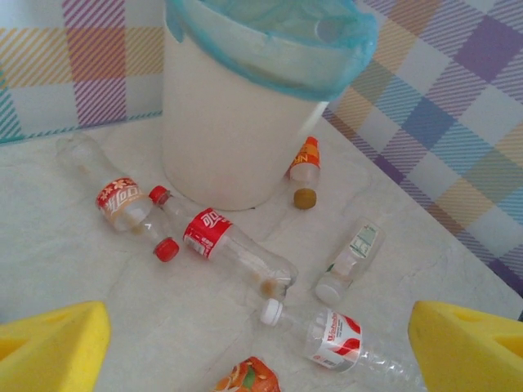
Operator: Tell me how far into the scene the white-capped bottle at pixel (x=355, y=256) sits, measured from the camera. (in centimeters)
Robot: 48.7 centimeters
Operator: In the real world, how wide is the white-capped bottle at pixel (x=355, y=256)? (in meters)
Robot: 0.048 meters
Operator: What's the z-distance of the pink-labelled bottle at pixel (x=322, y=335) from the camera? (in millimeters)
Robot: 385 millimeters
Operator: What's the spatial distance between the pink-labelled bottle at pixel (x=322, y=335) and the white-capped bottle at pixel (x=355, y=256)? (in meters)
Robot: 0.145 meters
